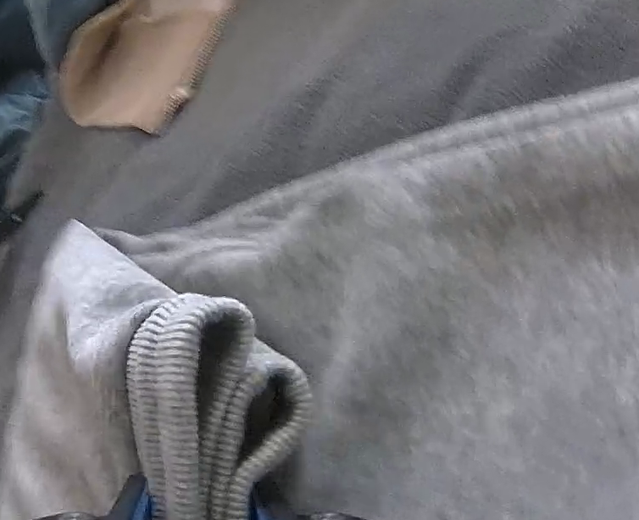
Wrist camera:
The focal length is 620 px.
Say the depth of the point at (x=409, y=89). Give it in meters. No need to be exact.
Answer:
0.22 meters
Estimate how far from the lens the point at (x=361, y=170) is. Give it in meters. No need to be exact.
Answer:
0.19 meters
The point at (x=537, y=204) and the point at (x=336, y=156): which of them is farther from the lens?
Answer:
the point at (x=336, y=156)
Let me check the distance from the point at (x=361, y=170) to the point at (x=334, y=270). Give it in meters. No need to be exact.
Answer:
0.03 meters
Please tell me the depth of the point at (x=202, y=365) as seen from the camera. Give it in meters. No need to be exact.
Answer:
0.13 meters
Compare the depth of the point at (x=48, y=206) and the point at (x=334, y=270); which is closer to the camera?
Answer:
the point at (x=334, y=270)
